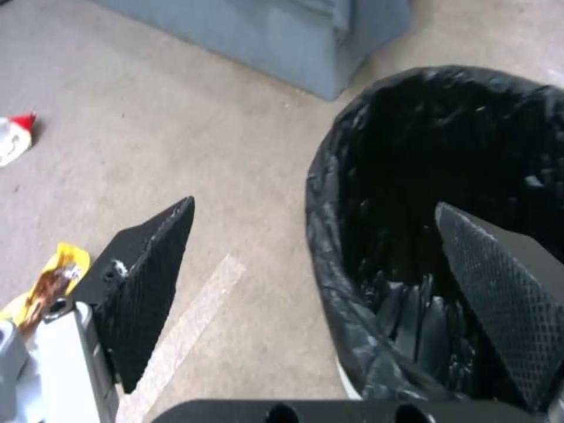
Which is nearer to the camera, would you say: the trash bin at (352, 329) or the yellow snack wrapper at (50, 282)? the trash bin
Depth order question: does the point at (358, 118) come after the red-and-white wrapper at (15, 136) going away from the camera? no
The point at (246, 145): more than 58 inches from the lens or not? no
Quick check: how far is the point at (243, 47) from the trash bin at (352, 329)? 27.7 inches
